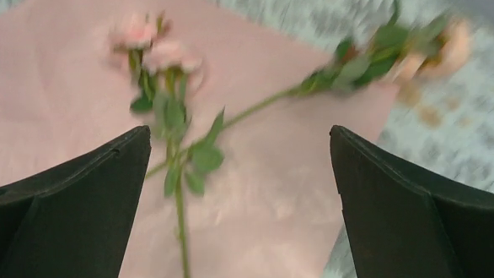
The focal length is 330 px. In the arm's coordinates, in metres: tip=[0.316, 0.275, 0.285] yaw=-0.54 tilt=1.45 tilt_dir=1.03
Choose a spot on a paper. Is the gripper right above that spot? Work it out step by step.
Paper: pixel (50, 102)
Where the gripper would land: (240, 234)
Error right in the picture ~ -0.250 m
Error up in the picture ~ 0.156 m
Picture right, in the arm's axes = (cos(yaw), sin(yaw)) = (cos(-0.54), sin(-0.54)) = (0.858, -0.514)
Picture up, in the arm's axes = (-sin(yaw), cos(yaw)) = (0.514, 0.858)
Move = error right * picture right + error up * picture up = -0.250 * (0.858, -0.514) + 0.156 * (0.514, 0.858) = (-0.134, 0.262) m
Goal = tip + move = (0.316, 0.275) + (-0.134, 0.262) = (0.182, 0.537) m
Distance to move = sqrt((-0.134)**2 + 0.262**2) = 0.294 m
Lined up (within 0.02 m)? 0.294 >= 0.02, so no
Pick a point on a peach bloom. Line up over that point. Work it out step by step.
Peach bloom: pixel (454, 54)
Where the gripper would land: (240, 234)
Error right in the picture ~ 0.246 m
Error up in the picture ~ 0.175 m
Picture right, in the arm's axes = (cos(yaw), sin(yaw)) = (cos(-0.54), sin(-0.54)) = (0.858, -0.514)
Picture up, in the arm's axes = (-sin(yaw), cos(yaw)) = (0.514, 0.858)
Move = error right * picture right + error up * picture up = 0.246 * (0.858, -0.514) + 0.175 * (0.514, 0.858) = (0.301, 0.024) m
Goal = tip + move = (0.316, 0.275) + (0.301, 0.024) = (0.617, 0.299) m
Distance to move = sqrt(0.301**2 + 0.024**2) = 0.302 m
Lined up to begin with (within 0.02 m)? 0.302 >= 0.02, so no
